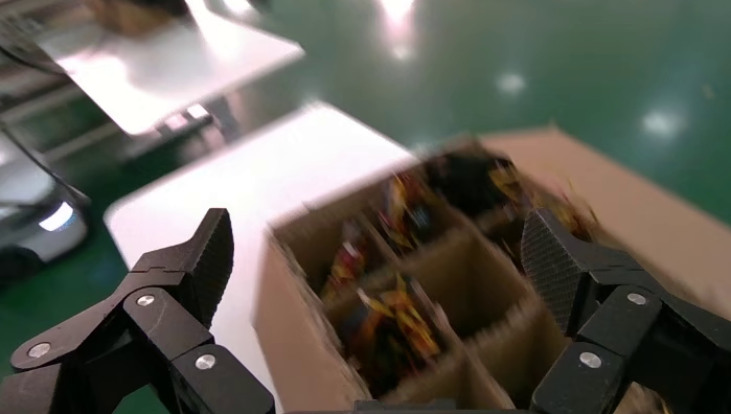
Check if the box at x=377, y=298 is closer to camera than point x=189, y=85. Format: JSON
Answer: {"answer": true}
